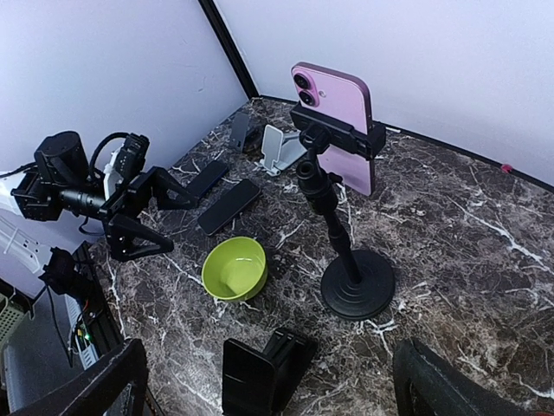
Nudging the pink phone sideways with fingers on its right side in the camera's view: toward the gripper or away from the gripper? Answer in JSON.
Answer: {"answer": "toward the gripper"}
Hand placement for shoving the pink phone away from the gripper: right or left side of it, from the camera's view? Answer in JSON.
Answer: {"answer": "left"}
